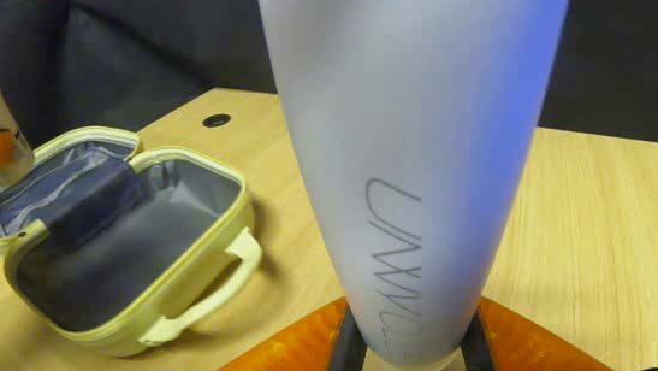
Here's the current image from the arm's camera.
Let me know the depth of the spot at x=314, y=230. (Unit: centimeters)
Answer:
Approximately 43.9 centimeters.
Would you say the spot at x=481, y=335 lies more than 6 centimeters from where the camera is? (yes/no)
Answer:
yes
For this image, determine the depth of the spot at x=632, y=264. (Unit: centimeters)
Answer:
Somewhere near 30.5 centimeters.
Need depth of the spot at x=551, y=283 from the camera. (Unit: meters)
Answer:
Around 0.320 meters.
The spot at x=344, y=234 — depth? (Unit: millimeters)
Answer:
82 millimeters, roughly.
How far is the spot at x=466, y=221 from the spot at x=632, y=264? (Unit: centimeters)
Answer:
Somewhere around 38.1 centimeters.
